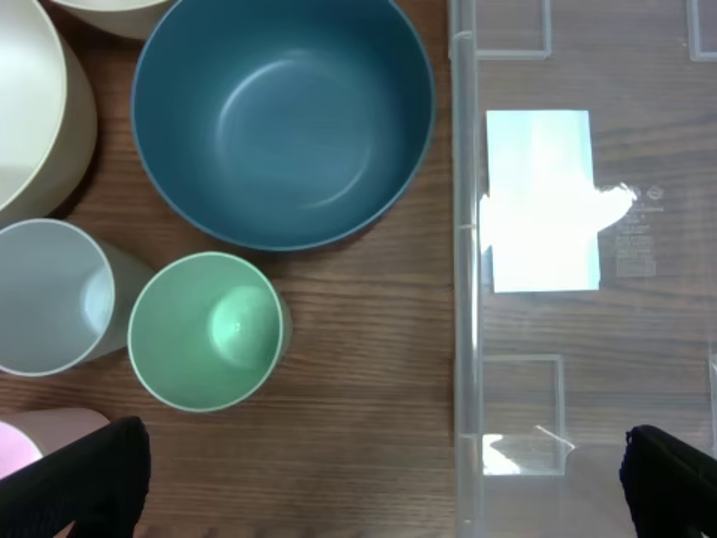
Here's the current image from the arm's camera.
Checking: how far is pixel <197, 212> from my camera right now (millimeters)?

Close to 281 millimeters.

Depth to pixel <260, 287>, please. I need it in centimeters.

Somewhere near 32.1 centimeters.

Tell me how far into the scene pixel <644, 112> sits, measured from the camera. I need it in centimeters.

Looks like 32.0 centimeters.

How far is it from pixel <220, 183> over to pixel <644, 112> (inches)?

Roughly 11.5 inches.

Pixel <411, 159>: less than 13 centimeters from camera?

No.

